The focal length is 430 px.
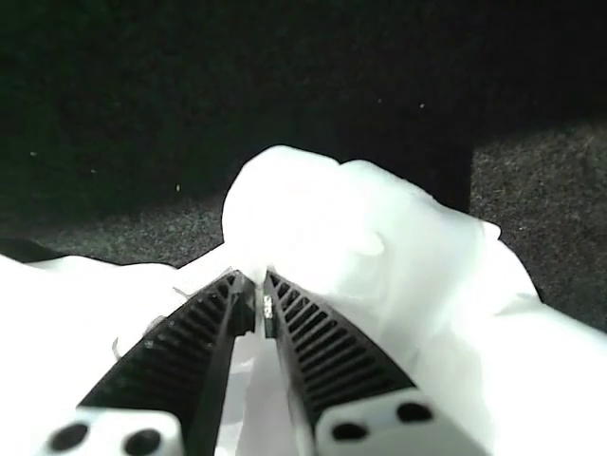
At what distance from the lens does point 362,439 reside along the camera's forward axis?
7.4cm

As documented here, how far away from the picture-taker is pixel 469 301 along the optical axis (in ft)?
0.418

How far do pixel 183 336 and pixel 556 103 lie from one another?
0.369 ft

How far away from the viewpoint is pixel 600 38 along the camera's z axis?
108mm

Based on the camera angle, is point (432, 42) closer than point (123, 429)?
No

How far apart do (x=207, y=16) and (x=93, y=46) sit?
1.19 inches

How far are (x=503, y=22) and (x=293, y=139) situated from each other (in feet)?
0.194

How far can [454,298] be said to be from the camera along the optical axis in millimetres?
128

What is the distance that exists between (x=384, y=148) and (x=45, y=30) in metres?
0.093

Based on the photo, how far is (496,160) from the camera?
121 millimetres

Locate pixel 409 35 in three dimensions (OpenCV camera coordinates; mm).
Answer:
(29, -46, 108)

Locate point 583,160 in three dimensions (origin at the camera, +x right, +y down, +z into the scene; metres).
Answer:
(0.081, -0.017, 0.121)

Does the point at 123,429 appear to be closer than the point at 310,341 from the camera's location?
Yes

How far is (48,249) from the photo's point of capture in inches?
5.33

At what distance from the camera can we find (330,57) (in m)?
0.110

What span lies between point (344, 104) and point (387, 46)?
0.057 feet

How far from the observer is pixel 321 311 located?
0.110 m

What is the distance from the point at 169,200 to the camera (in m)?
0.127

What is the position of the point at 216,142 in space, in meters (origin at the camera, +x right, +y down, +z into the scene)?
(-0.021, -0.022, 0.120)

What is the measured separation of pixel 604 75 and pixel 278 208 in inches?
3.63

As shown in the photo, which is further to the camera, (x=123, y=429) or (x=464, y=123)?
(x=464, y=123)
